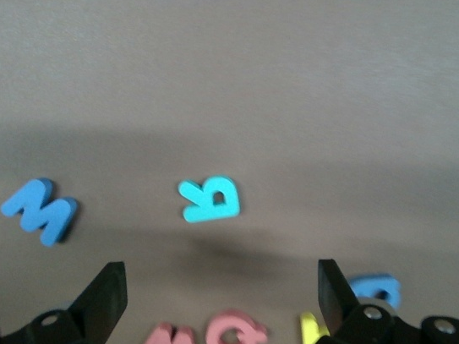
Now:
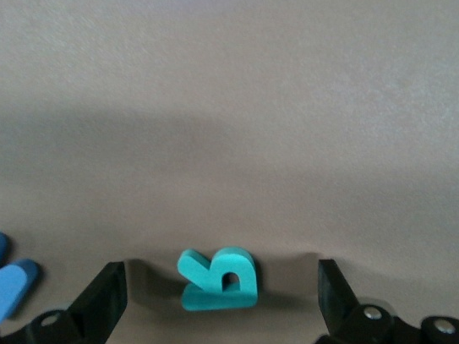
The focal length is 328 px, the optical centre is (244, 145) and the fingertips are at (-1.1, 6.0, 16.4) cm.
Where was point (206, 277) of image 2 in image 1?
[201, 196]
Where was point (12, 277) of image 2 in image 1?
[60, 209]
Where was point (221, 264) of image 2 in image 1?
[211, 186]
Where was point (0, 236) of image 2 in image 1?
[47, 181]
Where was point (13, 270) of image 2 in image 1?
[61, 203]
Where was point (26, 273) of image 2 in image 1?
[70, 205]
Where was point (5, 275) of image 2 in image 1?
[55, 207]
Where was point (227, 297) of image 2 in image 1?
[217, 210]
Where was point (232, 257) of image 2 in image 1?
[218, 180]
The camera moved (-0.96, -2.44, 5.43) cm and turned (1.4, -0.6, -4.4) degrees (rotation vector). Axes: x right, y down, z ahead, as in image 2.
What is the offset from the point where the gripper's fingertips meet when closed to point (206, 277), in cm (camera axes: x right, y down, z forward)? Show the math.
Same point in image 1: (201, 196)
Lens distortion: small
With the camera's turn undone = (201, 196) rotated by (-1.4, 0.6, 4.4) degrees = (200, 201)
Parallax in y = 201 − 277 = -76 px
Pixels from centre = 201 − 145 = 56 px
Depth = (focal length × move down − pixels from centre × move ahead) ÷ parallax = (328 × (-2.44) − 56 × 5.43) ÷ (-76) = (-800.32 − 304.08) ÷ (-76) = -1104.4 ÷ (-76) = 14.5 cm
Right of the camera = (x − centre x) × depth ÷ focal length = (206 − 244) × 14.5 ÷ 328 = -1.7 cm
Down from the camera = (y − centre y) × depth ÷ focal length = (277 − 145) × 14.5 ÷ 328 = 5.8 cm
From the fingertips = (right, down, depth) − fingertips = (-1.7, 5.8, 14.5) − (-1.1, 6.0, 16.4) = (-0.6, -0.2, -1.9) cm
Between the fingers? yes
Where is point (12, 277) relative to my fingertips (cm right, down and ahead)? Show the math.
Same point in image 1: (60, 209)
Lens distortion: small
With the camera's turn undone = (60, 209) rotated by (-1.4, 0.6, 4.4) degrees = (59, 203)
Parallax in y = 203 − 277 = -74 px
Pixels from centre = 203 − 145 = 58 px
Depth = (focal length × move down − pixels from centre × move ahead) ÷ parallax = (328 × (-2.44) − 58 × 5.43) ÷ (-74) = (-800.32 − 314.94) ÷ (-74) = -1115.26 ÷ (-74) = 15.1 cm
Right of the camera = (x − centre x) × depth ÷ focal length = (12 − 244) × 15.1 ÷ 328 = -10.7 cm
Down from the camera = (y − centre y) × depth ÷ focal length = (277 − 145) × 15.1 ÷ 328 = 6.1 cm
From the fingertips = (right, down, depth) − fingertips = (-10.7, 6.1, 15.1) − (-1.1, 6.0, 16.4) = (-9.6, 0.1, -1.3) cm
Between the fingers? no
